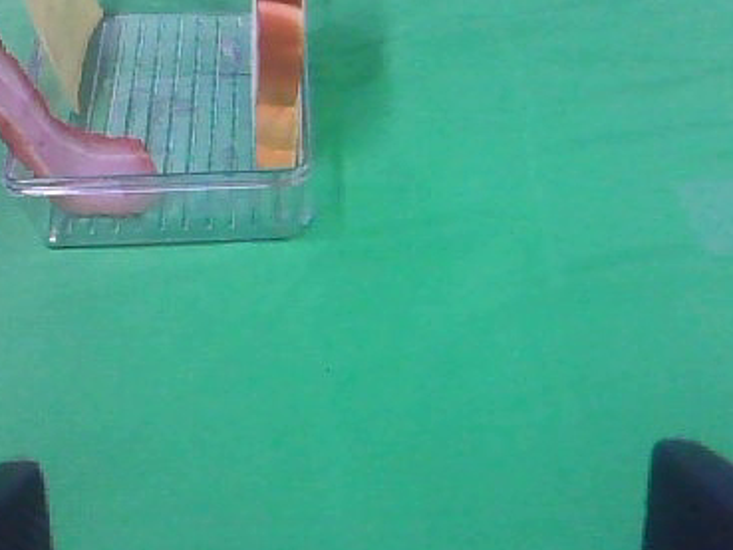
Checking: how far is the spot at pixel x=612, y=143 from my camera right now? The depth is 19.7in.
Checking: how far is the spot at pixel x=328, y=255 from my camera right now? The depth is 17.8in.
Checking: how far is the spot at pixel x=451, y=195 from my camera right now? The depth is 18.8in.
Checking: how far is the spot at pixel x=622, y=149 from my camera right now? The depth is 19.6in.
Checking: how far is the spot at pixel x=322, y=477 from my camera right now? The depth is 15.1in.
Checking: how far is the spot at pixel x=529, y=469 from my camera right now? The depth is 15.2in.
